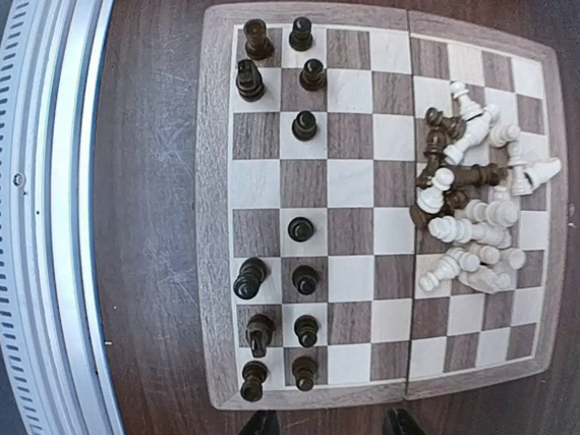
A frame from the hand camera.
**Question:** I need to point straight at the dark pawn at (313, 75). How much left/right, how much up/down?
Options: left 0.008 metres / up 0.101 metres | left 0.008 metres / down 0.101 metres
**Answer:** left 0.008 metres / up 0.101 metres

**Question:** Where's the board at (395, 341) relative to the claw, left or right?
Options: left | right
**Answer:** right

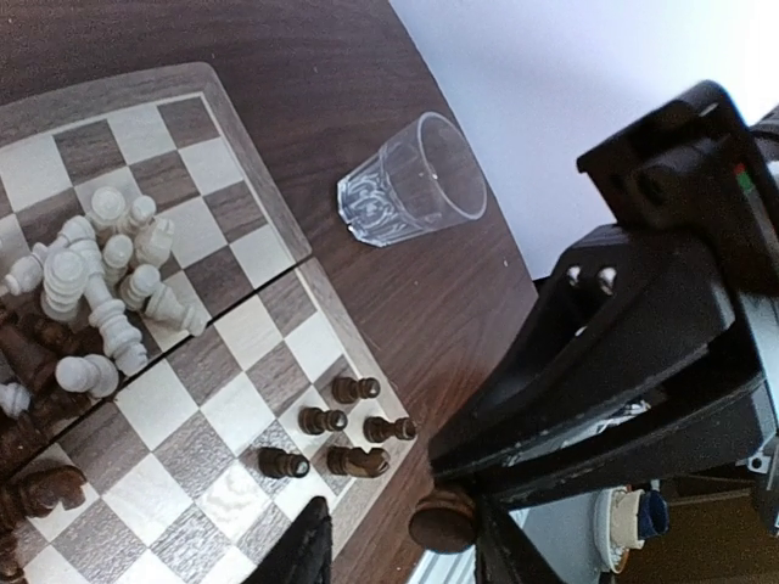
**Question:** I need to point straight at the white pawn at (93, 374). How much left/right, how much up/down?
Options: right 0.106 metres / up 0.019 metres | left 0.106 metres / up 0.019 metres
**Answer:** left 0.106 metres / up 0.019 metres

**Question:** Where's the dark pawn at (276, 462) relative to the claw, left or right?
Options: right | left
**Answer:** left

